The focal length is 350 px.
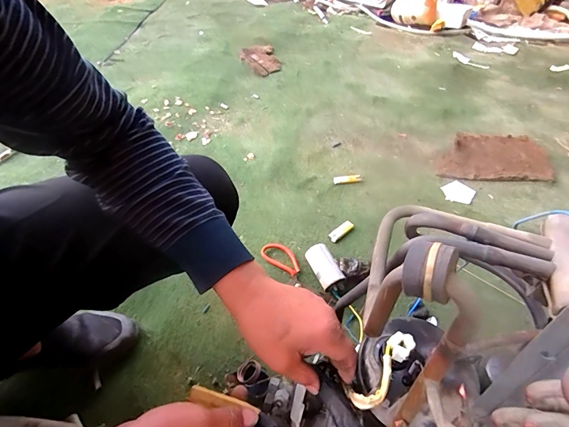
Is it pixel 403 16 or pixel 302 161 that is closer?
pixel 302 161

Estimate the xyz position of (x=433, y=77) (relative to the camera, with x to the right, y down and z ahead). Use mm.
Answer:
(631, -578, 1498)

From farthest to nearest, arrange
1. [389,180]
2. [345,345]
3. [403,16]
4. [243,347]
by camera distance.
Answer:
1. [403,16]
2. [389,180]
3. [243,347]
4. [345,345]

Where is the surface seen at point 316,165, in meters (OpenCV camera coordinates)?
(0.097, -0.147, 1.075)

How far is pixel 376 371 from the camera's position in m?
0.355

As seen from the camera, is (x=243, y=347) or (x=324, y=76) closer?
(x=243, y=347)

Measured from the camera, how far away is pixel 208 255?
38.1cm

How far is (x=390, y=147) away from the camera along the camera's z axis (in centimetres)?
116.4

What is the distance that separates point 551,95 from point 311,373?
1.677m

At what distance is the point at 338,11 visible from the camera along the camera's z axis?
2206 mm

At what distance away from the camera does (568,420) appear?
151 millimetres

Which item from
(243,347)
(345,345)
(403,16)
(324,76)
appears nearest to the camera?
(345,345)

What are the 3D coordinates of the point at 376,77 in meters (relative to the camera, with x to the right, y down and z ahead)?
(0.395, -0.587, 1.522)

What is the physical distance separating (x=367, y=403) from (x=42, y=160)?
1.182 m

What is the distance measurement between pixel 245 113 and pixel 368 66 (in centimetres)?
71.7

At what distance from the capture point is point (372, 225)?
88.9 centimetres

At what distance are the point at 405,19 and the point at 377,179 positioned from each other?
149.2 centimetres

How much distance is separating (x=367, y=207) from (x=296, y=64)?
0.913 metres

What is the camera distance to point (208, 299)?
0.717m

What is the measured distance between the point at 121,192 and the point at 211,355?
0.396 m

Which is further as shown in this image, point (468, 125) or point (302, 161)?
point (468, 125)

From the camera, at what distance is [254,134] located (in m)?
1.182

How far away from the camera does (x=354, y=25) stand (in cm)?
201.4
